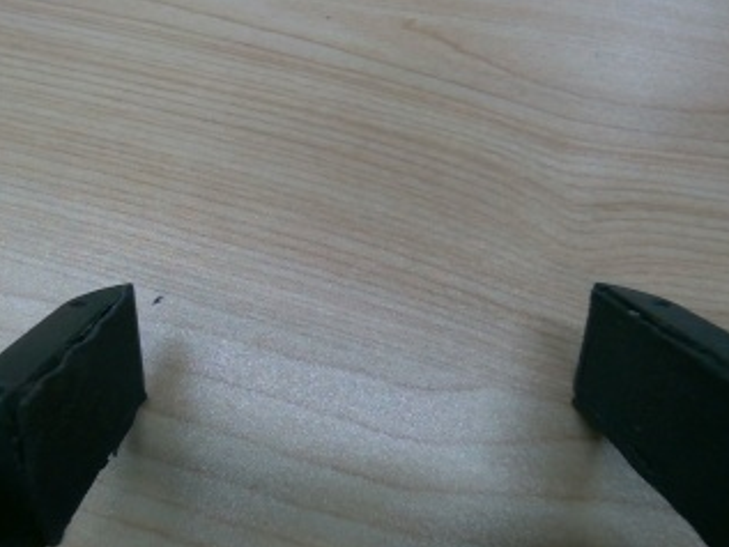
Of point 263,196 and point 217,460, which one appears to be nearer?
point 217,460

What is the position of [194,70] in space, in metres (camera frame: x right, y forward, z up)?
(-0.045, 0.128, 0.054)

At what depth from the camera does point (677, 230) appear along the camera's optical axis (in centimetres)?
11.9

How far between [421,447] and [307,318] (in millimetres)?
34

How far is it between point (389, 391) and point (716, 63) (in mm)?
124

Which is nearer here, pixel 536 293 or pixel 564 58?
pixel 536 293

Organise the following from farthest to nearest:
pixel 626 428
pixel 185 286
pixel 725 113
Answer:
pixel 725 113 → pixel 185 286 → pixel 626 428

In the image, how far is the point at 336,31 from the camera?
0.136 m

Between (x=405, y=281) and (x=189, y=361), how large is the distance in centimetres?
4.8

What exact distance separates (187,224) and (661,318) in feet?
0.299

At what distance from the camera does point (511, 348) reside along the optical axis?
105mm

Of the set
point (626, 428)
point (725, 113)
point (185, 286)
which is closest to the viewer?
point (626, 428)

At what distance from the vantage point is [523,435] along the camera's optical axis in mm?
98

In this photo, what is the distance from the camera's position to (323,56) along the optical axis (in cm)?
13.3

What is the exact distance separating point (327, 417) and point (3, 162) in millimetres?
99

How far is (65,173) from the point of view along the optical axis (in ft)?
0.372

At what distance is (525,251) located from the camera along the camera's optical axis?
0.114 metres

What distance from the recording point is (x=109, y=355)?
0.240 ft

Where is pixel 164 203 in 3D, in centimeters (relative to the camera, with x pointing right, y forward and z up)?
(-4.7, 11.2, 1.6)

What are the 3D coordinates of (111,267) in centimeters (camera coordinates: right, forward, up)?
(-5.6, 10.5, 0.1)

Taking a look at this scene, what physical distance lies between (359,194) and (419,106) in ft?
0.099

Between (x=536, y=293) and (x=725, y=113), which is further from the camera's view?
(x=725, y=113)

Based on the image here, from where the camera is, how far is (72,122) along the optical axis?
0.119m
